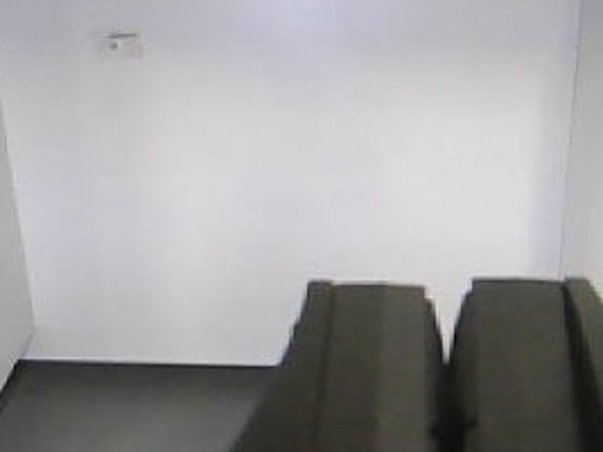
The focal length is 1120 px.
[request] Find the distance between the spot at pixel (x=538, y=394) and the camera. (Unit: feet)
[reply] 0.3
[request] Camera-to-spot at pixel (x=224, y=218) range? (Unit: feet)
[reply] 4.6
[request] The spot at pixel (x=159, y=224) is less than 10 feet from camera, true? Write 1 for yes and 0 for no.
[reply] 1
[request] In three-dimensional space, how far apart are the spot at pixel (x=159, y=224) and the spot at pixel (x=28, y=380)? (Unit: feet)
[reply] 1.0
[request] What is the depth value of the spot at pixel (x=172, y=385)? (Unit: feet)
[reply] 5.0
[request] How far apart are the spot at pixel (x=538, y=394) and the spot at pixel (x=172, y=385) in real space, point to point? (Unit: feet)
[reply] 4.8
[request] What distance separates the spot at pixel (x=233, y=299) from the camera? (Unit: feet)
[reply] 4.8
